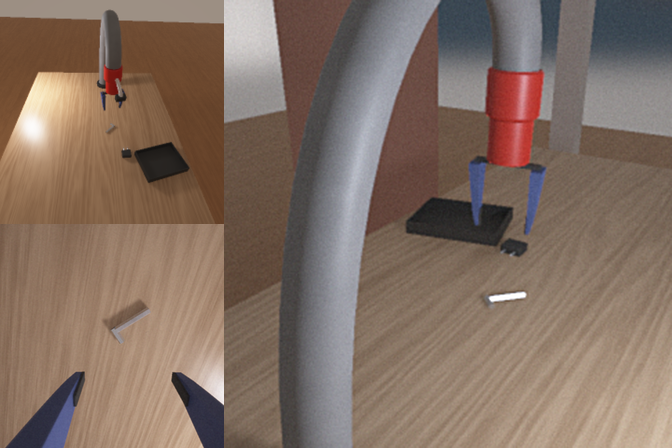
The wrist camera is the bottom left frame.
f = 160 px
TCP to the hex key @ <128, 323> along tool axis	0.114 m
